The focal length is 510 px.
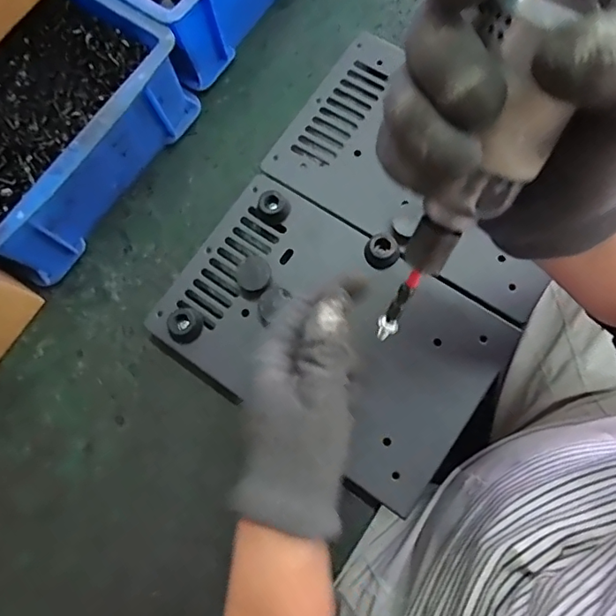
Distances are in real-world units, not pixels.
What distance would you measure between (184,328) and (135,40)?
0.22 m

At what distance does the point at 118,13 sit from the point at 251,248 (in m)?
0.20

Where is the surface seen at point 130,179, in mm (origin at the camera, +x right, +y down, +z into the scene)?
(-146, -106, 421)

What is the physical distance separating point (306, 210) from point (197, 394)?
0.16 meters

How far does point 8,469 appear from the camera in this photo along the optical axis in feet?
1.24

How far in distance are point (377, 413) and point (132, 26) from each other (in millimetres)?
329

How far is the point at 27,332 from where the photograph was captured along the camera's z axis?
0.41 m

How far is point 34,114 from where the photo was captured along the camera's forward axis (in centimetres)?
40.3

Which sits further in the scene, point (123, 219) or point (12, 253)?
point (123, 219)

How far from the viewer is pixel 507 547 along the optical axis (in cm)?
33.5

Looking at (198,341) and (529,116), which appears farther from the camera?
(198,341)

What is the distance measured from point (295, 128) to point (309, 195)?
0.215ft

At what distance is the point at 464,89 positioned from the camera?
0.15m

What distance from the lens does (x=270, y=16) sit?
458 mm

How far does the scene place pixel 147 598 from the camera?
0.34m

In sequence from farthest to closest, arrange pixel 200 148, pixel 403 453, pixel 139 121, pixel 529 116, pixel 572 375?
pixel 572 375 > pixel 200 148 > pixel 139 121 > pixel 403 453 > pixel 529 116

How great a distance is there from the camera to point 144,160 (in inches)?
16.56

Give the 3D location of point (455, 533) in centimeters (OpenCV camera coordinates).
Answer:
(11.6, 17.8, 40.2)

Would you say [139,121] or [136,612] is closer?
[136,612]

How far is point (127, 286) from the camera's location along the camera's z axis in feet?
1.33

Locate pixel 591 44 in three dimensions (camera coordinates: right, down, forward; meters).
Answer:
(0.074, -0.069, 0.133)

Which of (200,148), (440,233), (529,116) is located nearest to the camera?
(529,116)

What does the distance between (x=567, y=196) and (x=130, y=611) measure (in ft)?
1.19
